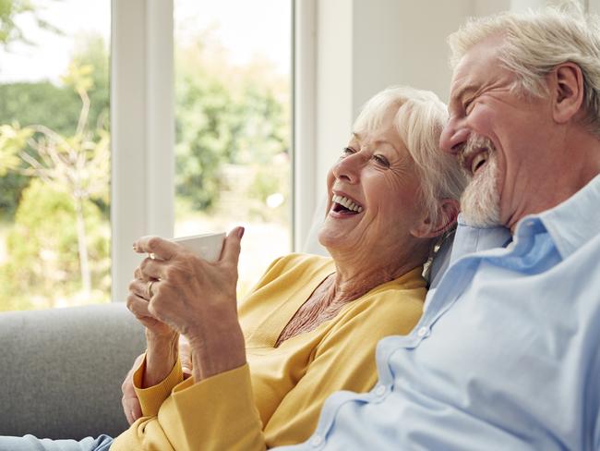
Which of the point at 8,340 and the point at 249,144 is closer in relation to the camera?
the point at 8,340

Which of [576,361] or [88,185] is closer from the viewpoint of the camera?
[576,361]

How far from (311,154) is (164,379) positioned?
1653 mm

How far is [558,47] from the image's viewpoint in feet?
4.62

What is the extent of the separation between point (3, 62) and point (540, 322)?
81.8 inches

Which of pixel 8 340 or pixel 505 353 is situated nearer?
pixel 505 353

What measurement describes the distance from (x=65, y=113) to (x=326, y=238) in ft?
4.63

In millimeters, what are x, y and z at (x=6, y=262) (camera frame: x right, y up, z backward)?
(-982, -125, -2641)

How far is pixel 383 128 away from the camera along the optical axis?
1666 millimetres

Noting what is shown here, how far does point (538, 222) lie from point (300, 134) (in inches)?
74.7

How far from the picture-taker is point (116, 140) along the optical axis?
8.98ft

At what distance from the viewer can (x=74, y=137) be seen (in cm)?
271

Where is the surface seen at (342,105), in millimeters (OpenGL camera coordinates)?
(151, 431, -2848)

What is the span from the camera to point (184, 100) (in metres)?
2.86

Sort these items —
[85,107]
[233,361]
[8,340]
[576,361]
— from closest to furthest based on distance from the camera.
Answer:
1. [576,361]
2. [233,361]
3. [8,340]
4. [85,107]

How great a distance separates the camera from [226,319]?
4.38ft

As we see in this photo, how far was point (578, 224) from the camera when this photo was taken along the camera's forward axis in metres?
1.21

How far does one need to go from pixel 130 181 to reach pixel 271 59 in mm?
738

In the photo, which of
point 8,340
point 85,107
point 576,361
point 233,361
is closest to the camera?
point 576,361

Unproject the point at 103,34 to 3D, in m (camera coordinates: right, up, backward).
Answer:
(-0.67, 0.66, -2.72)

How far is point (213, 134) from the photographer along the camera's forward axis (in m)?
2.94

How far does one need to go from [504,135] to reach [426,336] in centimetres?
39

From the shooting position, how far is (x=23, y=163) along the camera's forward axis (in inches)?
104
